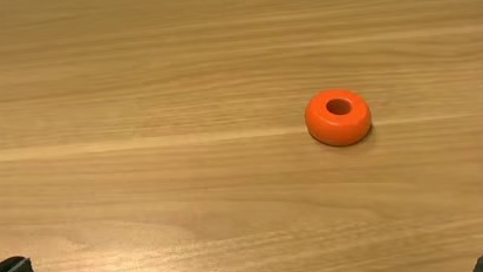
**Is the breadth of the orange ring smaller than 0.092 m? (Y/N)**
Y

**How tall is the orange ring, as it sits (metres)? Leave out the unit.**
0.020

